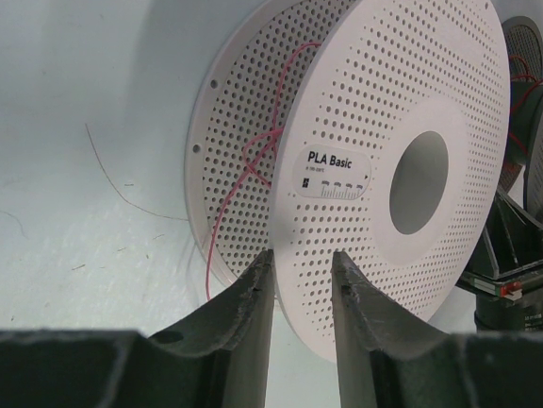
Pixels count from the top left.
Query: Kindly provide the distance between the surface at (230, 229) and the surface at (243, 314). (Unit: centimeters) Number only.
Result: 12.9
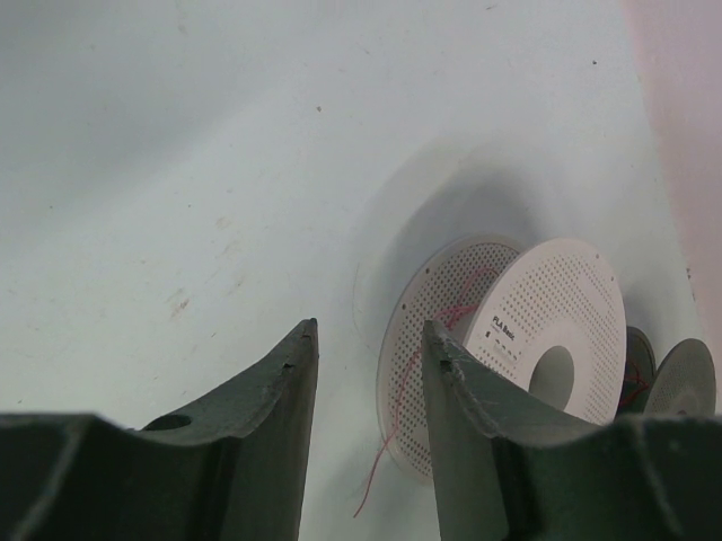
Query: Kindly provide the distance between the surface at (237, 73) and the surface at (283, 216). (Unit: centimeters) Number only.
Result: 7.4
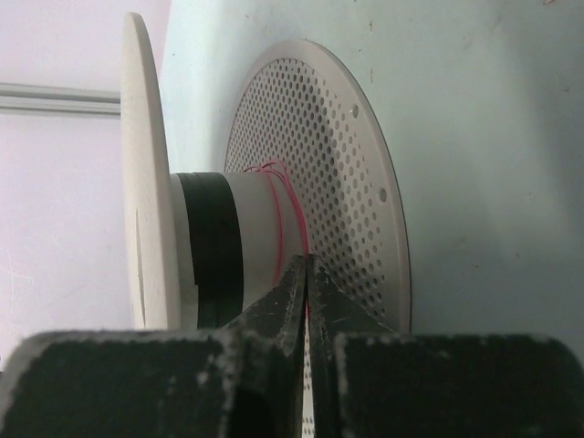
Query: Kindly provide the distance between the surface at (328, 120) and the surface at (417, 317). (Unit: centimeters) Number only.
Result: 7.6
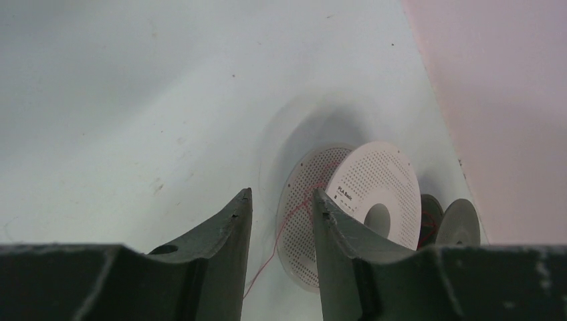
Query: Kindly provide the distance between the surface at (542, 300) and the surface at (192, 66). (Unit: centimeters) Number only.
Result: 27.3
